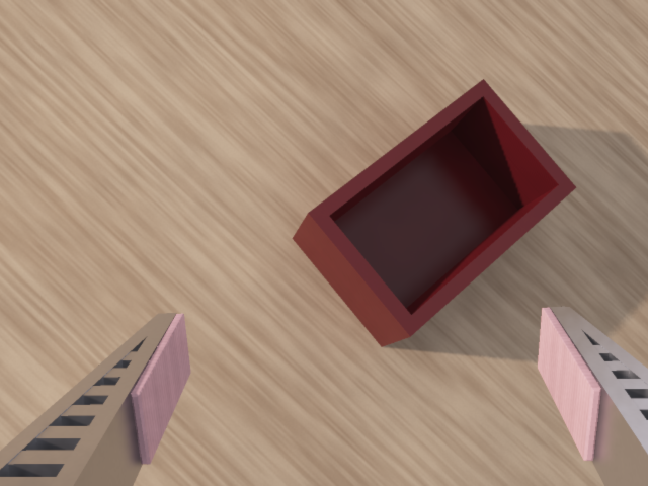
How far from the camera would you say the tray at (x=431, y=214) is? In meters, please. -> 0.347 meters.
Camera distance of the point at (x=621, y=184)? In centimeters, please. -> 37.8 centimeters.
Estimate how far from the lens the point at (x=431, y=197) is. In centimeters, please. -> 34.9 centimeters.
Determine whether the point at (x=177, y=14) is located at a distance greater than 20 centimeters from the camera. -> Yes.
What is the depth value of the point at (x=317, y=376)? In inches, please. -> 12.5 inches.
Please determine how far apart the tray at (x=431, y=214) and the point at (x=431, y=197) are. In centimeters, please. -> 0.9 centimeters.
